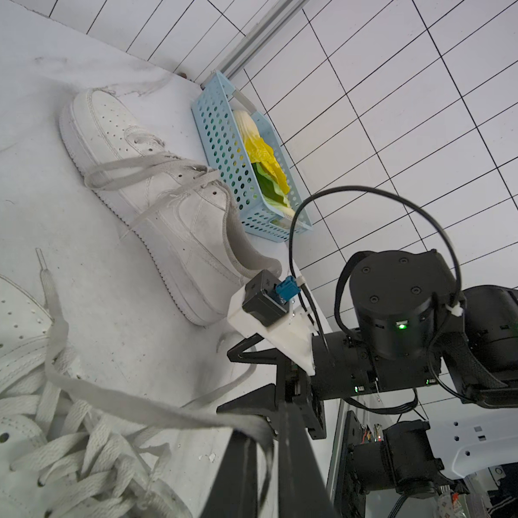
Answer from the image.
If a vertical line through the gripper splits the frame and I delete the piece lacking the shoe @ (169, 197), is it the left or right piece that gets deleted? right
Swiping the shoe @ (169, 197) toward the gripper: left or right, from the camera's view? right
